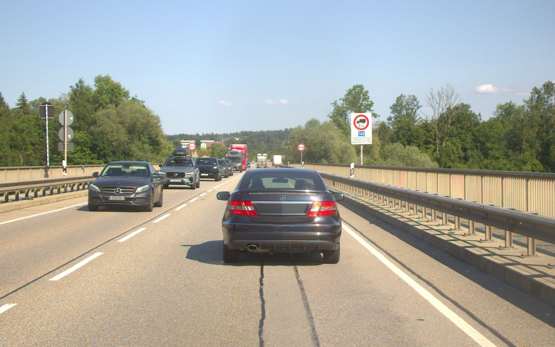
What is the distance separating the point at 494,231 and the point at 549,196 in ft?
5.51

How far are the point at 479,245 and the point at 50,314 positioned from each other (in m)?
8.11

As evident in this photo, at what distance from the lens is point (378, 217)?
2645 centimetres

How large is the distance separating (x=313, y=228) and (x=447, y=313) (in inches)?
146

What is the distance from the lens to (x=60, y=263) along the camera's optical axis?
14634mm

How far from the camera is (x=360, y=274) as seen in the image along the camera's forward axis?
44.3 ft

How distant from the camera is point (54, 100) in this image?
42889 mm

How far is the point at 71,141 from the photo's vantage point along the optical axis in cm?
4024

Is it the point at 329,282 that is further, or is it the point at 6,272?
the point at 6,272

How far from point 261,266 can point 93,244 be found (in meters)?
4.29

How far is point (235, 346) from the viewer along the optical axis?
27.8 feet

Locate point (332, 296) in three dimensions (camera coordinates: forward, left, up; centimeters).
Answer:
(1158, -62, -136)

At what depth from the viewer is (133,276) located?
13201 millimetres

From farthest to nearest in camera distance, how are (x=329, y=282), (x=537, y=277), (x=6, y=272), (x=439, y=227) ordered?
(x=439, y=227) → (x=6, y=272) → (x=329, y=282) → (x=537, y=277)

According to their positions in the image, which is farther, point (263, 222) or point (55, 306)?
point (263, 222)

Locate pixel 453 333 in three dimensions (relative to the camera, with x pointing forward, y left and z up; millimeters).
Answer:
(9019, -1530, -1384)

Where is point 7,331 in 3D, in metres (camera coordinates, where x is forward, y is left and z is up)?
(9.05, 2.36, -1.37)

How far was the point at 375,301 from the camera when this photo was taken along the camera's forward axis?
11.0m

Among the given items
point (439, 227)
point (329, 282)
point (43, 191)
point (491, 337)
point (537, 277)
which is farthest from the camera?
point (43, 191)

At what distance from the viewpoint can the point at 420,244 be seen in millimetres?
18386

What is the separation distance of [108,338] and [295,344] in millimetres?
1572

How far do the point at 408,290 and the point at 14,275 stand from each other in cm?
499

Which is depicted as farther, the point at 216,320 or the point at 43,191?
the point at 43,191
